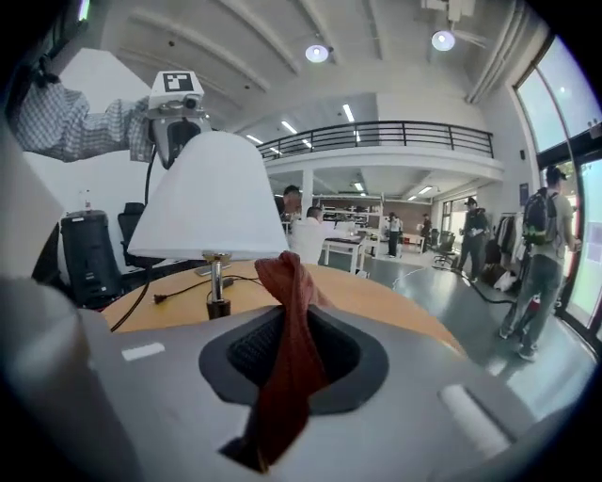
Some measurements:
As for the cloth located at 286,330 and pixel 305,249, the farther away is pixel 305,249.
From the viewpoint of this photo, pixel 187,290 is 0.39 m away.
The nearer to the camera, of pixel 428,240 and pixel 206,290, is pixel 206,290.
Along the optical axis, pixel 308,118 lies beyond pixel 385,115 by 1.13 m.
